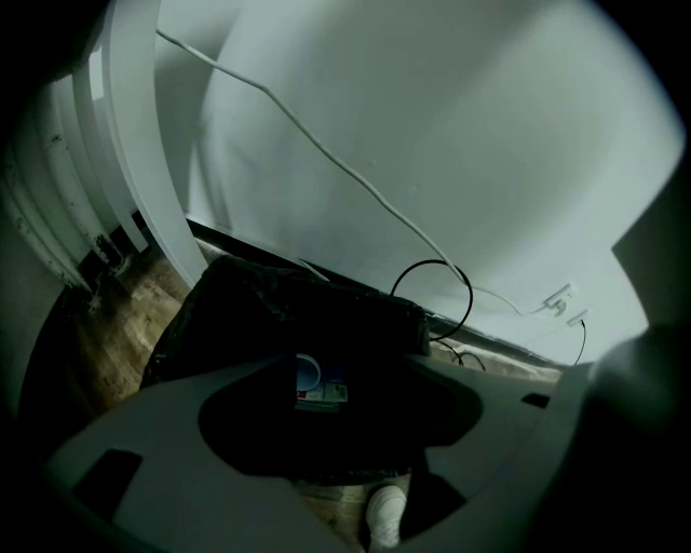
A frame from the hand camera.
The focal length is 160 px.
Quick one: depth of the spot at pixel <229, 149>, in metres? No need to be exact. 0.24m
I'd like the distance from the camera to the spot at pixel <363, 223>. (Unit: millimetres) 302mm
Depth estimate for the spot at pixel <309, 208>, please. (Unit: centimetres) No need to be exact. 31cm
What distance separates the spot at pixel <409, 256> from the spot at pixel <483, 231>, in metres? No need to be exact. 0.15m
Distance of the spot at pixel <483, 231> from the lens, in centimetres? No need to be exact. 24cm
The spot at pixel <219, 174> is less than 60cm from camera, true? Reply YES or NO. YES
